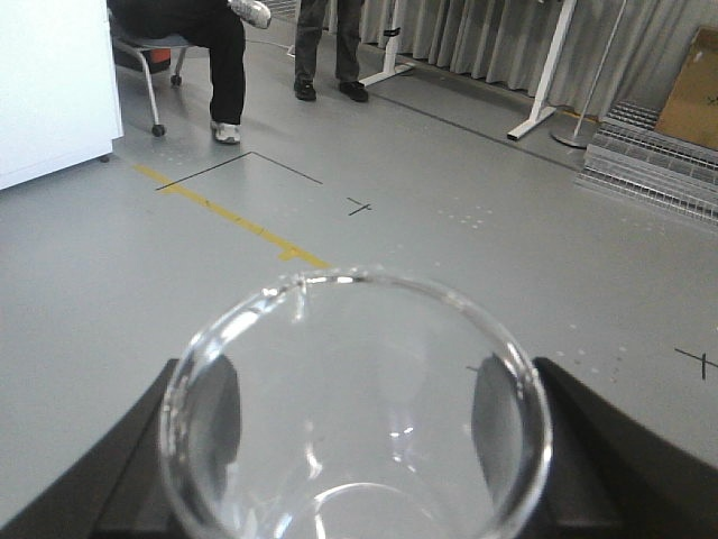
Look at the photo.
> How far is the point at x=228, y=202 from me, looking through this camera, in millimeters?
Somewhere near 2219 millimeters.
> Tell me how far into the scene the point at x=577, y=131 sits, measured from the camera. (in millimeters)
I'd estimate 3272 millimeters.
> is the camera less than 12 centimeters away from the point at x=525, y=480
Yes.
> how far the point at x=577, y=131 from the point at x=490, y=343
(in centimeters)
Estimated: 347.2 centimeters.
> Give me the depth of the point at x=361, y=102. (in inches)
Around 131.8 inches.
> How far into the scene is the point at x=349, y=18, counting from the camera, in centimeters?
Approximately 312.9 centimeters.
